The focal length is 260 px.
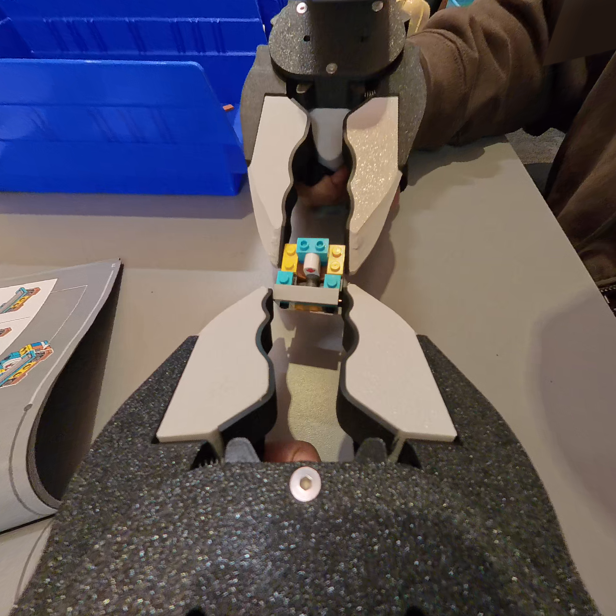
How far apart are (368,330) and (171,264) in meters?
0.184

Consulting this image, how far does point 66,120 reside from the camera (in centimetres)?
19.3

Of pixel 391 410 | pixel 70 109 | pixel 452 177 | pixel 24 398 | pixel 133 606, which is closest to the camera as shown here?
pixel 133 606

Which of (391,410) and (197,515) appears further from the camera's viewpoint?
(391,410)

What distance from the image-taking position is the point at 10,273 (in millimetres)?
208

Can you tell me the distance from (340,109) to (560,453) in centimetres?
23.2

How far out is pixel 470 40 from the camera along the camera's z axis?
222 mm

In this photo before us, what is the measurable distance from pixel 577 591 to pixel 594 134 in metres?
0.339

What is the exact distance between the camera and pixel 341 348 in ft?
0.574

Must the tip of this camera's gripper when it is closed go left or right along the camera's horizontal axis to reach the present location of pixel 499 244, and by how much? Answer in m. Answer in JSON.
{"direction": "right", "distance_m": 0.163}

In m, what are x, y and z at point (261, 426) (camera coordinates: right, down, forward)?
(-0.013, 0.034, 0.073)

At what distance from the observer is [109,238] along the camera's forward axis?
8.96 inches

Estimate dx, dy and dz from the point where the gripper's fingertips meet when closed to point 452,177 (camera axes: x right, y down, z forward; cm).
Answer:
(15.0, -12.6, 12.3)

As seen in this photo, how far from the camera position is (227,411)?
6.8 centimetres

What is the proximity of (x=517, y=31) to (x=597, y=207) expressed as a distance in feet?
0.560

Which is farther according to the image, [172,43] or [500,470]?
[172,43]

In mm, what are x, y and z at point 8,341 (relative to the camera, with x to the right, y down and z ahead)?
(-186, 21, 161)

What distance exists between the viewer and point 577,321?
183mm

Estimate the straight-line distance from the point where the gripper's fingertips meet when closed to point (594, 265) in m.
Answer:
0.256

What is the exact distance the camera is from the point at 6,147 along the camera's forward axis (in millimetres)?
214

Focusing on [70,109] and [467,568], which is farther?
[70,109]

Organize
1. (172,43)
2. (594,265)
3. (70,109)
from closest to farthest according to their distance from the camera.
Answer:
(70,109)
(594,265)
(172,43)

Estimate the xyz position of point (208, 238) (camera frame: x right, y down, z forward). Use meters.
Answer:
(-0.087, -0.061, 0.227)

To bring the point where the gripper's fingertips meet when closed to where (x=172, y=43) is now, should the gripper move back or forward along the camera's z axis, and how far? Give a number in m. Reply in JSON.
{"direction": "forward", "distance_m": 0.154}

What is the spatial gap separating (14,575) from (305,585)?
151 millimetres

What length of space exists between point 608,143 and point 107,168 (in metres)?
0.428

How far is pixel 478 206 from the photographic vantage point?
9.65 inches
